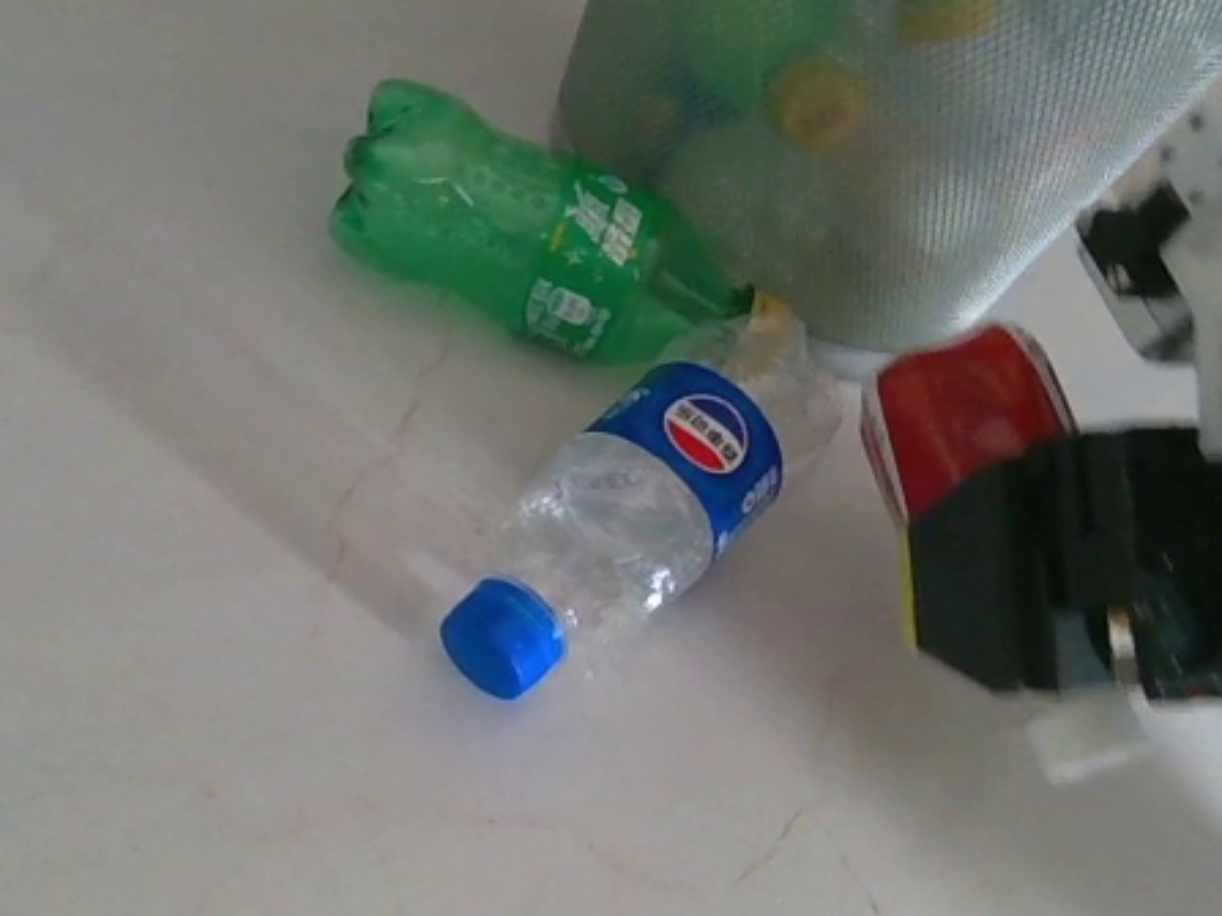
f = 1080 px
Of the blue cap seen at (501, 632) and the blue-labelled bottle seen at (652, 493), the narrower object in reality is the blue cap.
The blue cap seen at (501, 632) is the target; the vertical direction the blue-labelled bottle seen at (652, 493) needs to travel in the image is down.
Vertical direction in the photo, the blue cap seen at (501, 632) to the green bottle seen at (580, 261): up.
